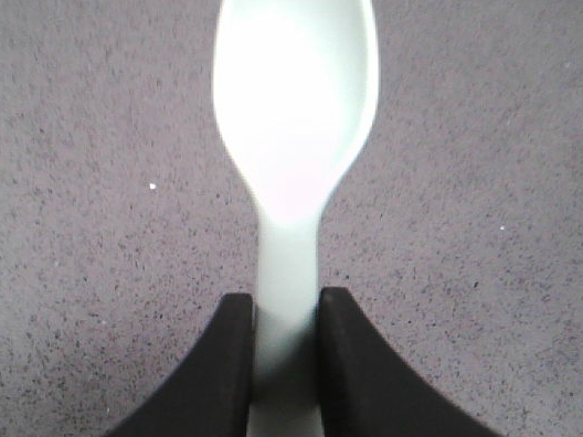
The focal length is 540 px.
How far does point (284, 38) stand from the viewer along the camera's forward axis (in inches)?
6.11

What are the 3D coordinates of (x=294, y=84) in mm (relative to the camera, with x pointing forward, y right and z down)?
(154, 1, -38)

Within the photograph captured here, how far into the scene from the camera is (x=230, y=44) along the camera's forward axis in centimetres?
14.5

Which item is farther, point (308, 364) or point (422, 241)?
point (422, 241)

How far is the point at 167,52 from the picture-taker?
47.4 centimetres

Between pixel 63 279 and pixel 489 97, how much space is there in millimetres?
426

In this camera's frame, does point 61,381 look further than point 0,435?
Yes

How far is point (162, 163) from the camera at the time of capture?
420 millimetres

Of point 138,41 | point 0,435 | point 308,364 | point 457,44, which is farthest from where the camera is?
point 457,44

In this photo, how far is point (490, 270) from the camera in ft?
1.48

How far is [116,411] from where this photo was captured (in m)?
0.33

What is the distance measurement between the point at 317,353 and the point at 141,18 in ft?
1.46

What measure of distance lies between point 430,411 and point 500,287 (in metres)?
0.40

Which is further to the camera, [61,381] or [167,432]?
[61,381]

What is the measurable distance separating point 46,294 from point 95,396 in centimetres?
7.3

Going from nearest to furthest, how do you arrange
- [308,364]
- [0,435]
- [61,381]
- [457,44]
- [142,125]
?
[308,364]
[0,435]
[61,381]
[142,125]
[457,44]

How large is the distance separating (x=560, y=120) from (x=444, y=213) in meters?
0.19

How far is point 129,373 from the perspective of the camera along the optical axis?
1.136ft

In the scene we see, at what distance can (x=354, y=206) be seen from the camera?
0.45 meters

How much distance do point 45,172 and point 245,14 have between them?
0.29 metres

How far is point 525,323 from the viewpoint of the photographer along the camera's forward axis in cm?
43.4

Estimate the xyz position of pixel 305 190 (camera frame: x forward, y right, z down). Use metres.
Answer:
(0.136, 0.003, -0.007)

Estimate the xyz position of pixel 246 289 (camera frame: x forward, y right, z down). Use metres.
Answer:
(0.391, -0.032, 0.050)
